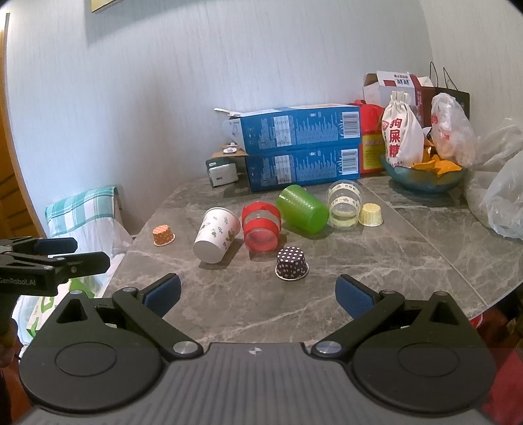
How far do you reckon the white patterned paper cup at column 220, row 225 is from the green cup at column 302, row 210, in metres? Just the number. 0.14
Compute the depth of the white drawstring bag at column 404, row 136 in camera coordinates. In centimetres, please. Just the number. 46
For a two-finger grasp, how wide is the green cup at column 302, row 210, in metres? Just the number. 0.07
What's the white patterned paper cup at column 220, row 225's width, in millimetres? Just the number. 57
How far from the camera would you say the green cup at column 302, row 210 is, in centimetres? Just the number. 42
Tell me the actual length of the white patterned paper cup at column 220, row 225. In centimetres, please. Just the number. 10
